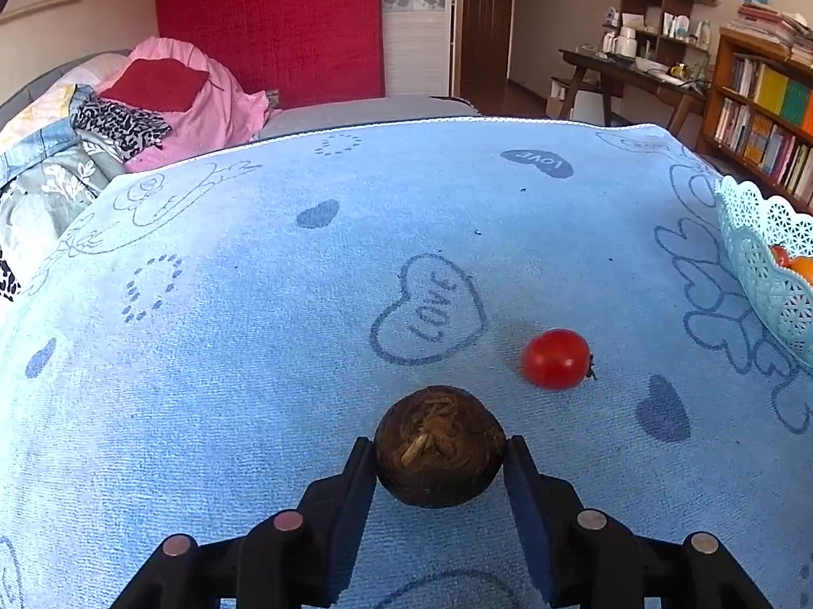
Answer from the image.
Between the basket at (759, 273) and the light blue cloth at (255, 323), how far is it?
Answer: 278 mm.
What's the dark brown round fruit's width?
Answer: 39 mm.
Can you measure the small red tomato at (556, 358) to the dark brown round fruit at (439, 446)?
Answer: 71 mm.
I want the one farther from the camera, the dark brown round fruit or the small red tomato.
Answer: The small red tomato.
